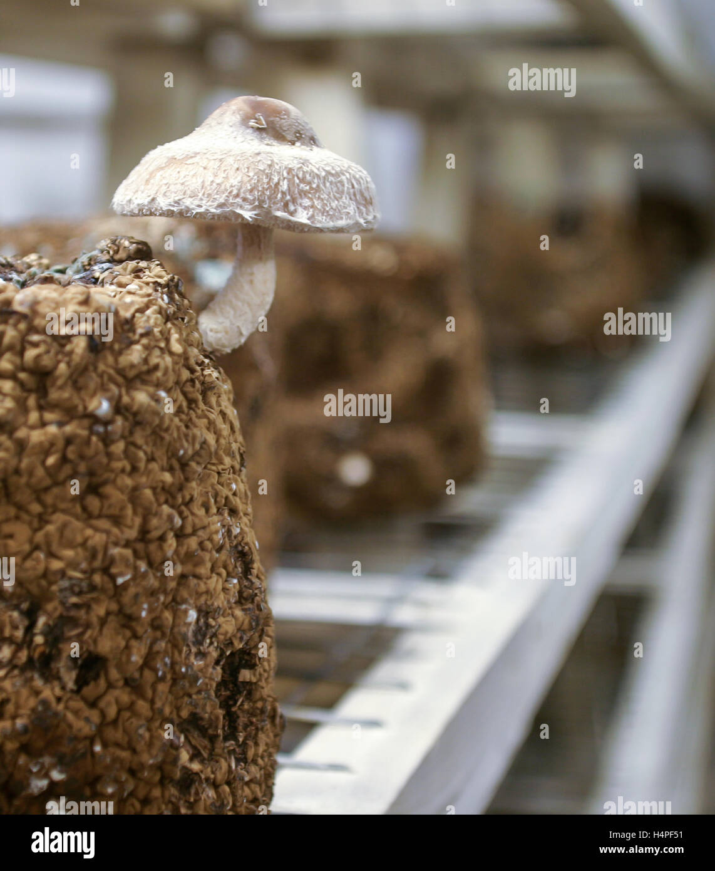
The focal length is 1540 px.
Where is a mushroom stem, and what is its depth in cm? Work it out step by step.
Location: (241, 292)
Edges: (216, 353), (268, 227)
Apparent size = √((268 - 216)² + (353 - 227)²) = 136 px
Actual size ≈ 3.7 cm
Depth = focal length × actual size / apparent size = 1540 × 3.7 / 136 = 41.9 cm
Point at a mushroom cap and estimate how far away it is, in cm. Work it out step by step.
Location: (250, 175)
Edges: (133, 170), (370, 180)
Apparent size = √((370 - 133)² + (180 - 170)²) = 237 px
Actual size ≈ 6.2 cm
Depth = focal length × actual size / apparent size = 1540 × 6.2 / 237 = 40.3 cm
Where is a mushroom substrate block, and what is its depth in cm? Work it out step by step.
Location: (377, 355)
Edges: (367, 238), (385, 512)
Apparent size = √((385 - 367)² + (512 - 238)²) = 275 px
Actual size ≈ 15.1 cm
Depth = focal length × actual size / apparent size = 1540 × 15.1 / 275 = 84.6 cm
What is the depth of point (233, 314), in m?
0.42
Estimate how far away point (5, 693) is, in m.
0.39
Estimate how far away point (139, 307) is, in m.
0.39
